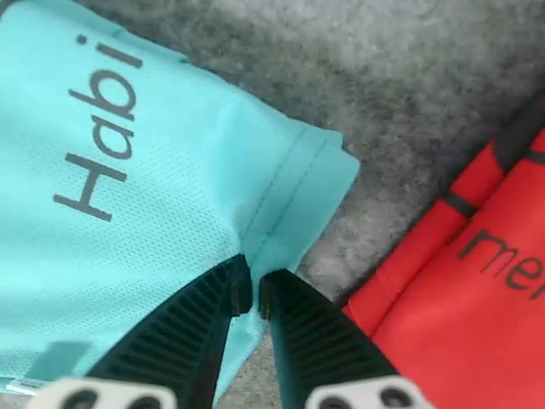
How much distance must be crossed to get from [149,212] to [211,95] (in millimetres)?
46

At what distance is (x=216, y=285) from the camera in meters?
0.115

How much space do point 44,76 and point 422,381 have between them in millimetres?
156

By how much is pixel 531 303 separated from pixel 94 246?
0.145 meters

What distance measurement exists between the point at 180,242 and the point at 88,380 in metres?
0.064

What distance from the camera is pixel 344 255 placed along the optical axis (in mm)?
159

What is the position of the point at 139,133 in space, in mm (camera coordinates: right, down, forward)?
(-41, -22, 123)

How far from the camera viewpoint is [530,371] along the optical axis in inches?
5.04

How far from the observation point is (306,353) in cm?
9.0

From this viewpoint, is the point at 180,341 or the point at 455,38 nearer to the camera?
the point at 180,341

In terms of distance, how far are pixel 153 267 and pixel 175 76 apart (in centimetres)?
6.7

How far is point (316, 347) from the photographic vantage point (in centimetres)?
9.1

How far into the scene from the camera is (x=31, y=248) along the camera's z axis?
5.49 inches

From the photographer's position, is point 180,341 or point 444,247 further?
point 444,247

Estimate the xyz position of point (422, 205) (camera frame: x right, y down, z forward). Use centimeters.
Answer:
(5.9, 0.1, 14.8)

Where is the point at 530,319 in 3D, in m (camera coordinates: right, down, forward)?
(0.081, 0.037, 0.120)

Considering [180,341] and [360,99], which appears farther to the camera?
[360,99]

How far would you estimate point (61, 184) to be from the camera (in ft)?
0.430

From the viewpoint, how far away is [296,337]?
0.096 metres

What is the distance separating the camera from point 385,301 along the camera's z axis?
0.143 m

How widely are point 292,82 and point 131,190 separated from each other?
0.066 metres
